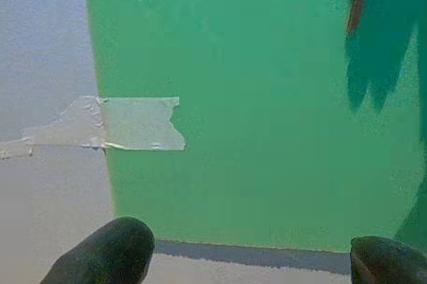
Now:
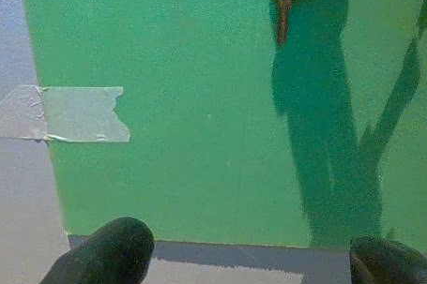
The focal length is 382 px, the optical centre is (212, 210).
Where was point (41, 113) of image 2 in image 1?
[101, 123]
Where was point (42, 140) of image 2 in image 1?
[100, 148]
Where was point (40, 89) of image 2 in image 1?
[101, 100]
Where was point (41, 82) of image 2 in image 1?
[102, 93]
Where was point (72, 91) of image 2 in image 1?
[131, 101]
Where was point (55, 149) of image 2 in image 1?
[112, 157]
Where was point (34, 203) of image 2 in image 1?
[90, 208]
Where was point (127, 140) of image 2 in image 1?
[181, 148]
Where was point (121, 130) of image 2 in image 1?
[176, 139]
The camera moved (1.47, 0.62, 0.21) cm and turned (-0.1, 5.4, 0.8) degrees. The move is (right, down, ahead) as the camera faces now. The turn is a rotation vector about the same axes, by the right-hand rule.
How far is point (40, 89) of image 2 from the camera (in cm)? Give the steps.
In image 1: (101, 100)
Lens distortion: small
Without the rotation = (101, 100) rotated by (0.1, -5.4, -0.8) degrees = (59, 97)
Parallax in x = 59 − 40 = 19 px
Pixels from centre = 59 − 212 = -153 px
Depth = (focal length × move right − pixels from centre × move ahead) ÷ parallax = (382 × 1.47 − (-153) × 0.21) ÷ 19 = (561.54 − (-32.13)) ÷ 19 = 593.67 ÷ 19 = 31.2 cm
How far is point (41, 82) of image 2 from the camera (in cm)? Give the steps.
In image 1: (102, 93)
Lens distortion: small
Without the rotation = (102, 93) rotated by (0.1, -5.4, -0.8) degrees = (60, 90)
Parallax in x = 60 − 41 = 19 px
Pixels from centre = 60 − 212 = -152 px
Depth = (focal length × move right − pixels from centre × move ahead) ÷ parallax = (382 × 1.47 − (-152) × 0.21) ÷ 19 = (561.54 − (-31.92)) ÷ 19 = 593.46 ÷ 19 = 31.2 cm
